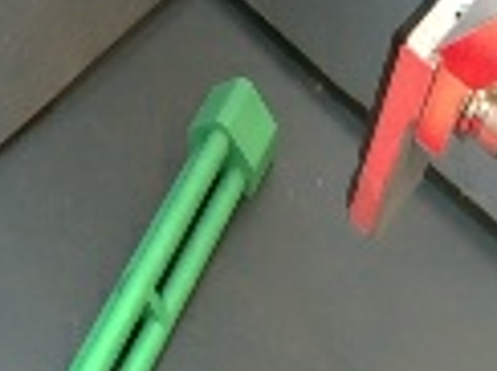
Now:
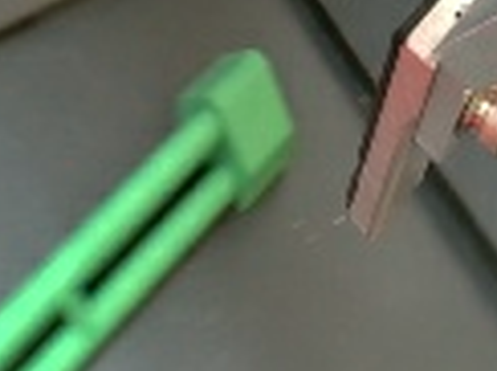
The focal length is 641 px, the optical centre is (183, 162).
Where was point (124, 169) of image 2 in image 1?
[154, 195]
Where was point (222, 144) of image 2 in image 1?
[230, 153]
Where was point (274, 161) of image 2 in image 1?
[269, 153]
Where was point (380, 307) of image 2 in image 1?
[364, 234]
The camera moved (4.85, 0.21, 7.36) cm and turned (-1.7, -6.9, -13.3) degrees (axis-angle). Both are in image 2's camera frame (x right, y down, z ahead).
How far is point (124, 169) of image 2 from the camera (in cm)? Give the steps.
Same point in image 1: (154, 195)
Lens distortion: small, but non-square pixels can throw off triangulation
Estimated depth ≈ 26.5 cm
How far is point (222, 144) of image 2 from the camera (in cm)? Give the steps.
Same point in image 1: (230, 153)
Lens distortion: small
Without the rotation = (230, 153) rotated by (1.7, 6.9, 13.3) degrees = (311, 154)
Parallax in x = 311 - 222 = 89 px
Pixels from centre = 311 - 183 = 128 px
Depth = (focal length · move right - pixels from centre · move ahead) / parallax = (641 · 4.85 - 128 · 7.36) / 89 = (3108.85 - 942.08) / 89 = 2166.77 / 89 = 24.3 cm
